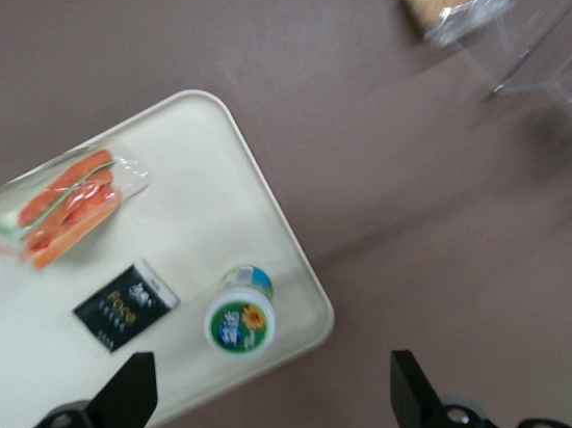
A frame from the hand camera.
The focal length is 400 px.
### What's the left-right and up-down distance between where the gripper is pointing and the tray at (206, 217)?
8 cm to the left, then 3 cm up.

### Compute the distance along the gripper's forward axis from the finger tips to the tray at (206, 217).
Approx. 22 cm.

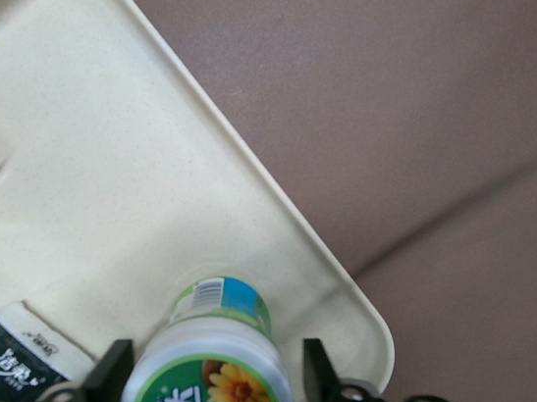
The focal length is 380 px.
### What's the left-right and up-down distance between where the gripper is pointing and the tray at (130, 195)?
5 cm to the left, then 6 cm up.

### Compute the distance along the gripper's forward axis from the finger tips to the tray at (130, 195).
Approx. 4 cm.

